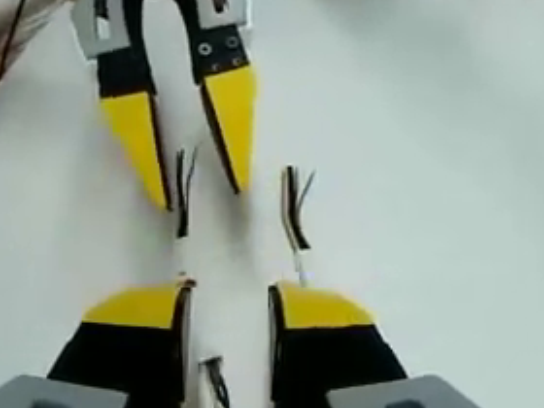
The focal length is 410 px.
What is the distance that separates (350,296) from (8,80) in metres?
0.35

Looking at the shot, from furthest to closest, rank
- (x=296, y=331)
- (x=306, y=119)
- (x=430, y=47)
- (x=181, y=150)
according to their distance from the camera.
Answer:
(x=430, y=47)
(x=306, y=119)
(x=181, y=150)
(x=296, y=331)

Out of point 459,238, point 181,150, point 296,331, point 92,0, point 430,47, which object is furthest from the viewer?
point 430,47

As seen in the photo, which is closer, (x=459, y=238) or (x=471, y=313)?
(x=471, y=313)

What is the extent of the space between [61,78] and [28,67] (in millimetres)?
58

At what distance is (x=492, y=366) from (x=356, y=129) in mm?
180

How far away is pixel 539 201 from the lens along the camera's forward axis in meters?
0.22

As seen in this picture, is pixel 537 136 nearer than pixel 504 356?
No

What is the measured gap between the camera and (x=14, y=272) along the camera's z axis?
0.18 metres

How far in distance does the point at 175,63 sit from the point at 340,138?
0.17 meters

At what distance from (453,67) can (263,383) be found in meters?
0.33

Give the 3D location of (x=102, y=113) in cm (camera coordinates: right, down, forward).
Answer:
(-12.7, -6.4, 28.0)

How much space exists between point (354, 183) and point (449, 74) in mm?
181

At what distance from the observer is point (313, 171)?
0.24 m

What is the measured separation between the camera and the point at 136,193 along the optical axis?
0.742 feet

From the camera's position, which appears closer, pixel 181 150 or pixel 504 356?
pixel 504 356

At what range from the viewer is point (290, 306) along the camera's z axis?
0.350 ft

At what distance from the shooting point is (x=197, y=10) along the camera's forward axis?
0.537 ft

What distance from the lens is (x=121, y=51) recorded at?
0.15 meters

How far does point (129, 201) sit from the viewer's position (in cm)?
22.1

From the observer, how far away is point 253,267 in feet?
0.64

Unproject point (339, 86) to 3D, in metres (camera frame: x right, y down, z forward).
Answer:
(0.055, -0.092, 0.315)

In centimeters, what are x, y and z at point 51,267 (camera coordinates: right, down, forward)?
(-10.9, 3.7, 18.5)
